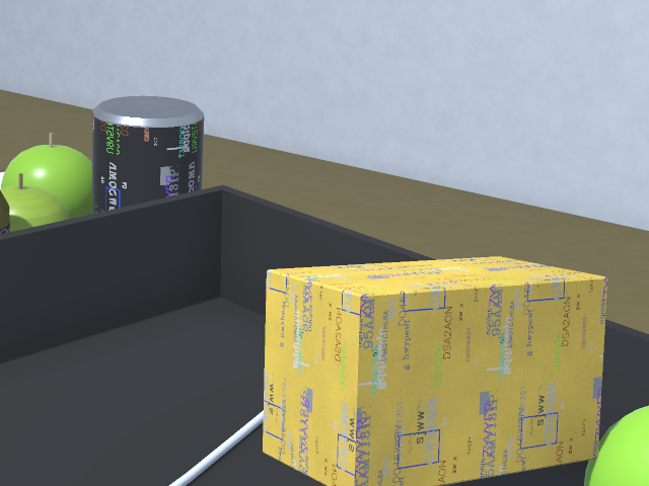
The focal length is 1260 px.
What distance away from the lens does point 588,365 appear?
514 millimetres

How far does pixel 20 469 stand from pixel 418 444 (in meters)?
0.216

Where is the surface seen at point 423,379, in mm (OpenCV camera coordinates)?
(37, 51, 470)

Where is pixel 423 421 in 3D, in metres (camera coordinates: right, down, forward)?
(0.037, 0.067, 0.472)

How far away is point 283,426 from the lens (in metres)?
0.501

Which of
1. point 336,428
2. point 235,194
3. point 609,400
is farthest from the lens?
point 235,194

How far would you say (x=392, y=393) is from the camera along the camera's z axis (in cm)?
46.3

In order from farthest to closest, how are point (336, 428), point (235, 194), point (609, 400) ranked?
point (235, 194) → point (609, 400) → point (336, 428)

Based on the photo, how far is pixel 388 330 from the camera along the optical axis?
0.459m

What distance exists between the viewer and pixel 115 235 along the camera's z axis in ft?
2.412

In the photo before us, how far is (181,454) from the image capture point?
24.15 inches

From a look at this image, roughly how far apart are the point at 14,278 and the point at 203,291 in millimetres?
145

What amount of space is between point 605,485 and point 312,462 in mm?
123

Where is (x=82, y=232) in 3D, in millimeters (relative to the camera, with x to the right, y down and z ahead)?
(-138, -6, 717)

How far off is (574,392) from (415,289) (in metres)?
0.092

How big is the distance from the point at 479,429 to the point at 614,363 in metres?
0.150

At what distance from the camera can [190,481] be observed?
1.924ft

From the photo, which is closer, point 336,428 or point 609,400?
point 336,428

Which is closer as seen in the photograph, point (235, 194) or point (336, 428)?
point (336, 428)

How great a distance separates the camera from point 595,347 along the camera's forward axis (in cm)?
51.5

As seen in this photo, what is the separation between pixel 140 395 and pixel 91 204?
0.257 meters

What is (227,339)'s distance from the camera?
2.454ft
